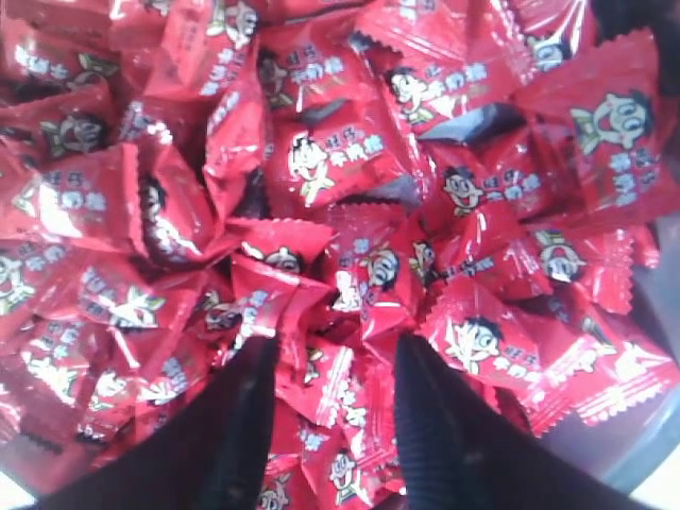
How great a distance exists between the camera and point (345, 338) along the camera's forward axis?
166 millimetres

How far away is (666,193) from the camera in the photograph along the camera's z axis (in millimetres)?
121

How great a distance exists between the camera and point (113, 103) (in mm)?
145

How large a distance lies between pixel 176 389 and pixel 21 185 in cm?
6.8

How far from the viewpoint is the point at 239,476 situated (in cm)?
8.2

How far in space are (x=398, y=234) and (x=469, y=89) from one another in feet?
0.13

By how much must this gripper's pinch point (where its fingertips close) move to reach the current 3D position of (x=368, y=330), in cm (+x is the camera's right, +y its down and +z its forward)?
(0.9, -0.6, 1.9)

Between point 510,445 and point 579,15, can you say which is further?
point 579,15

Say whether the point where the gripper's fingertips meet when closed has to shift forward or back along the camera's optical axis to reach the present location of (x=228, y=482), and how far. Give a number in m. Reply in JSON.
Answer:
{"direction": "back", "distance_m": 0.047}

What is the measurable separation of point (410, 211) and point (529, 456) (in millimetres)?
93

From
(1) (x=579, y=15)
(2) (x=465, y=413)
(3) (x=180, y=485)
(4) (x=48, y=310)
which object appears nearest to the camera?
(3) (x=180, y=485)

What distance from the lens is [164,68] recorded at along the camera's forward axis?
13.3cm

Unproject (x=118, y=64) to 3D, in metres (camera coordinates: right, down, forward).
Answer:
(-0.061, -0.047, 0.148)

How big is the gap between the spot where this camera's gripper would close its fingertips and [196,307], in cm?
4.6

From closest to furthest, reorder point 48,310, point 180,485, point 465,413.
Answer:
point 180,485 < point 465,413 < point 48,310

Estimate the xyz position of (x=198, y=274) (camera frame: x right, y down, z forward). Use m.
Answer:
(-0.038, 0.011, 0.143)

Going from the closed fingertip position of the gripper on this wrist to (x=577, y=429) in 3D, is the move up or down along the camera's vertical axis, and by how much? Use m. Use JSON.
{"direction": "down", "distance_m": 0.024}

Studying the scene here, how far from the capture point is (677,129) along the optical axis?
0.12 meters

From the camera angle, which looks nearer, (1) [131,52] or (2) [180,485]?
(2) [180,485]

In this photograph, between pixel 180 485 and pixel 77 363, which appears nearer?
pixel 180 485

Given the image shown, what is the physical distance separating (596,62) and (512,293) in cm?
6.2

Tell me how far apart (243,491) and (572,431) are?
4.13 inches

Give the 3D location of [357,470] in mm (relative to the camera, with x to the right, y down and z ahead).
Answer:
(6, 77, 170)

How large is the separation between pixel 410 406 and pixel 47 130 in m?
0.11

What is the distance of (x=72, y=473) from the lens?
0.17 m

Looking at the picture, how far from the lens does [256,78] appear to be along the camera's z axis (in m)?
0.13

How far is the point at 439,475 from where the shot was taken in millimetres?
80
